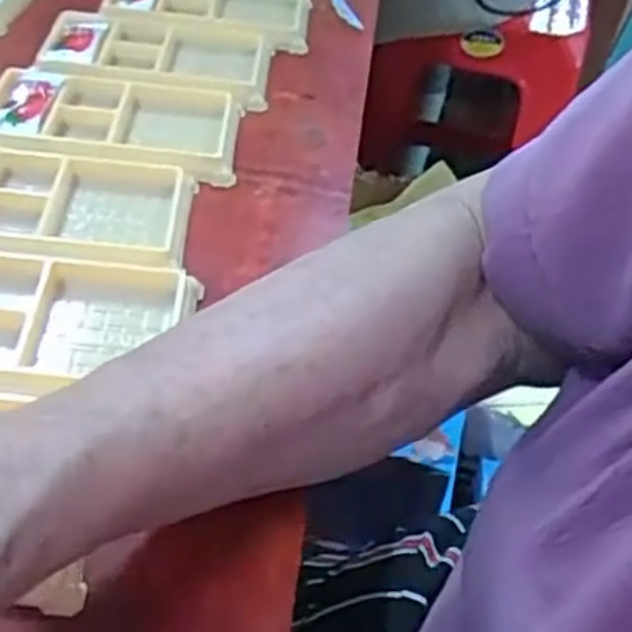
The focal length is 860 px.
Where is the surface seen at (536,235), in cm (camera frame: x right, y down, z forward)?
(6.5, -2.4, 27.1)

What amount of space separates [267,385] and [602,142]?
11.6 cm

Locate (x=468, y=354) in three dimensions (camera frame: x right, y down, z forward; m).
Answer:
(0.049, 0.013, 0.294)

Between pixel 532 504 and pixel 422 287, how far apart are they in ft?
0.249

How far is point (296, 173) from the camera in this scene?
0.456 metres

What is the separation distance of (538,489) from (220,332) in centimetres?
11.2

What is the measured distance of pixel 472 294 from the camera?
11.36 inches

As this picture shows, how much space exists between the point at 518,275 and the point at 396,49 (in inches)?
36.48

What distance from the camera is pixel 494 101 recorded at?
1.677 metres

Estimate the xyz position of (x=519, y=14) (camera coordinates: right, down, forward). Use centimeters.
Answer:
(25.7, -38.8, 117.2)

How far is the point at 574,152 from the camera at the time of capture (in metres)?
0.262

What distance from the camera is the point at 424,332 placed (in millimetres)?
275

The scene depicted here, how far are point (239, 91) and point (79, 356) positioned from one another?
217mm

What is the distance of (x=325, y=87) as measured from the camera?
0.527 m

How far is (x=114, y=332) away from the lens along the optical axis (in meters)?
0.341

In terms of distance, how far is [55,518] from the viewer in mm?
190

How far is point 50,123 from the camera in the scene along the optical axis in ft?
1.459
